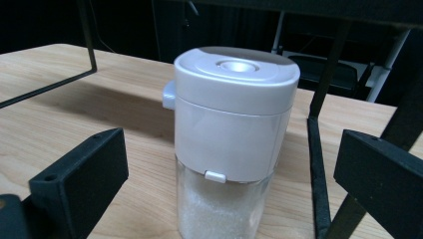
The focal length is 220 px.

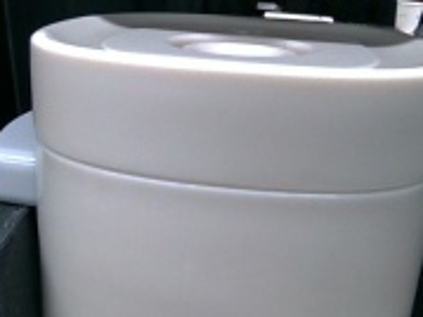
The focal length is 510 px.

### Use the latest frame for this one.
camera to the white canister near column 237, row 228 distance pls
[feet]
around 0.2 ft

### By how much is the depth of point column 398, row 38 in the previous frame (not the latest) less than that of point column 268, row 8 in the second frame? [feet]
1.4 ft

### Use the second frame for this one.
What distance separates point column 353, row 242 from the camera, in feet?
around 0.2 ft

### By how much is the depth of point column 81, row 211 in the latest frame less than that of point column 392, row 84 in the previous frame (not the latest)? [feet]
4.6 ft

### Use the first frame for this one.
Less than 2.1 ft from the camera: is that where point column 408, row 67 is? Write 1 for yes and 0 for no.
0

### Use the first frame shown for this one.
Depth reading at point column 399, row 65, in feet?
around 4.6 ft

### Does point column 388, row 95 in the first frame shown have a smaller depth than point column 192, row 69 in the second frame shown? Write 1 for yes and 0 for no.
0

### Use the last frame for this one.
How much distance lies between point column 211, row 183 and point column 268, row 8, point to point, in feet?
around 5.4 ft

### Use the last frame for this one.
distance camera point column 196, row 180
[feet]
around 0.2 ft

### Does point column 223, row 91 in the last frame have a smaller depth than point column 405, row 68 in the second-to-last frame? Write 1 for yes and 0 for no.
1

